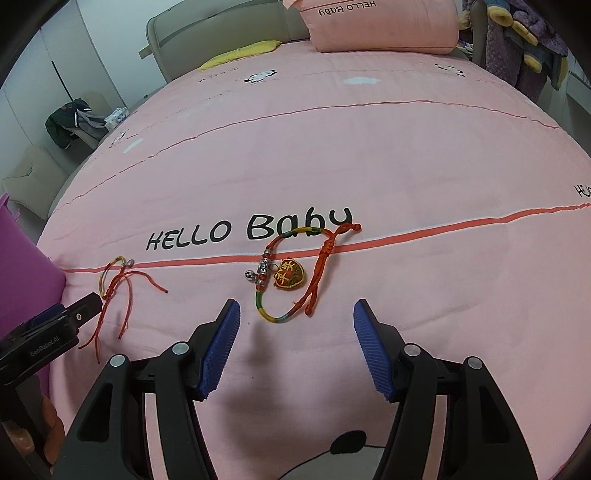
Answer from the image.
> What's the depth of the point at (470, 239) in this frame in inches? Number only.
5.3
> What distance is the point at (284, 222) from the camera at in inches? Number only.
7.0
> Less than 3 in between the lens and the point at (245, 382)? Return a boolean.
false
